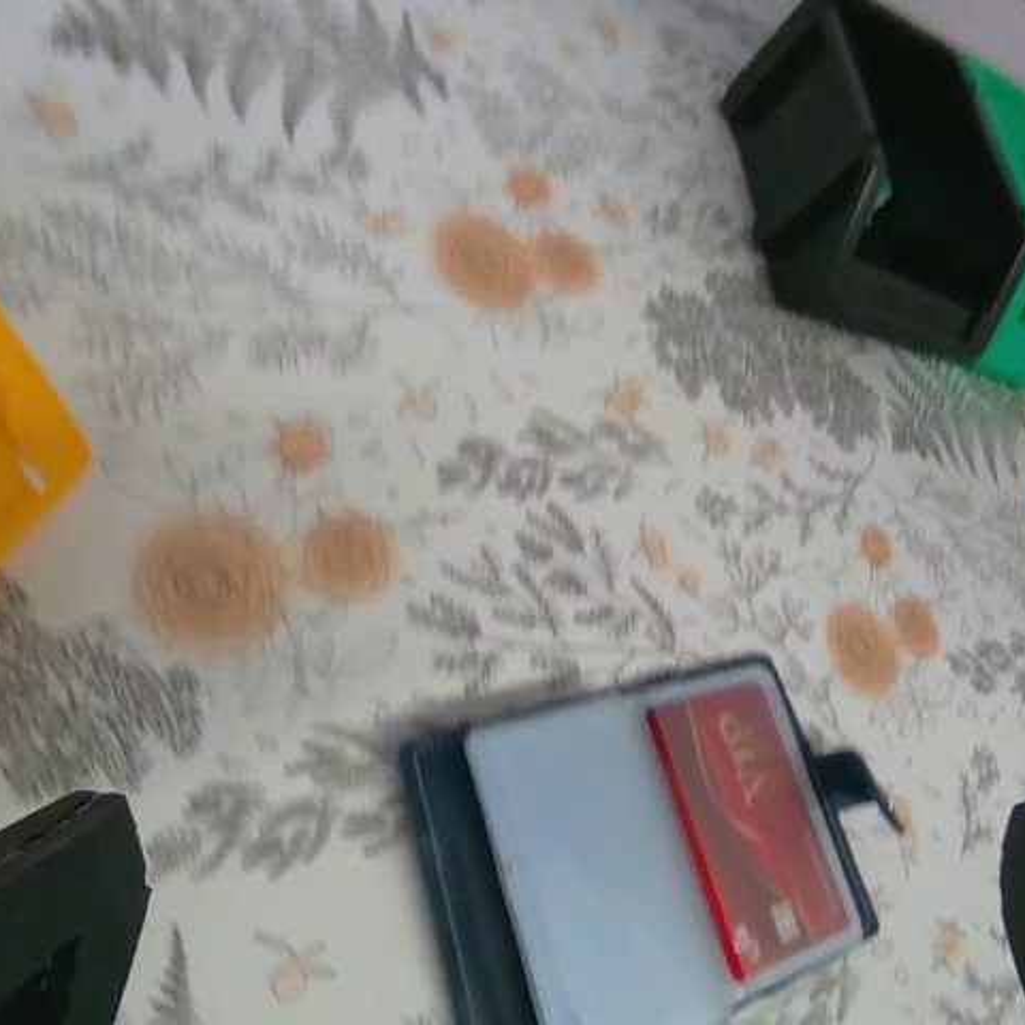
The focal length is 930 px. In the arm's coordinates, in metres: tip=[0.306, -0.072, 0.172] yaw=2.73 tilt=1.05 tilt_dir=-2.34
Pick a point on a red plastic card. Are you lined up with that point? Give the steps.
Red plastic card: pixel (737, 823)
Where the gripper would land if lowered vertically: (224, 953)
Offset right in the image: about 0.153 m
Offset up in the image: about 0.043 m
Image right, in the arm's axes = (cos(yaw), sin(yaw)) = (cos(2.73), sin(2.73)) = (-0.916, 0.400)
Image up, in the arm's axes = (-sin(yaw), cos(yaw)) = (-0.400, -0.916)
Move = offset right * image right + offset up * image up = 0.153 * (-0.916, 0.400) + 0.043 * (-0.400, -0.916) = (-0.157, 0.022) m
Goal = tip + move = (0.306, -0.072) + (-0.157, 0.022) = (0.149, -0.050) m
Distance to move = sqrt((-0.157)^2 + 0.022^2) = 0.159 m
Lined up (within 0.02 m)? 0.159 >= 0.02, so no
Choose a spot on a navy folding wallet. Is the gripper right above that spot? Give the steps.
Navy folding wallet: pixel (545, 823)
Where the gripper would land if lowered vertically: (224, 953)
Offset right in the image: about 0.077 m
Offset up in the image: about 0.035 m
Image right, in the arm's axes = (cos(yaw), sin(yaw)) = (cos(2.73), sin(2.73)) = (-0.916, 0.400)
Image up, in the arm's axes = (-sin(yaw), cos(yaw)) = (-0.400, -0.916)
Move = offset right * image right + offset up * image up = 0.077 * (-0.916, 0.400) + 0.035 * (-0.400, -0.916) = (-0.085, -0.001) m
Goal = tip + move = (0.306, -0.072) + (-0.085, -0.001) = (0.221, -0.073) m
Distance to move = sqrt((-0.085)^2 + (-0.001)^2) = 0.085 m
Lined up (within 0.02 m)? 0.085 >= 0.02, so no
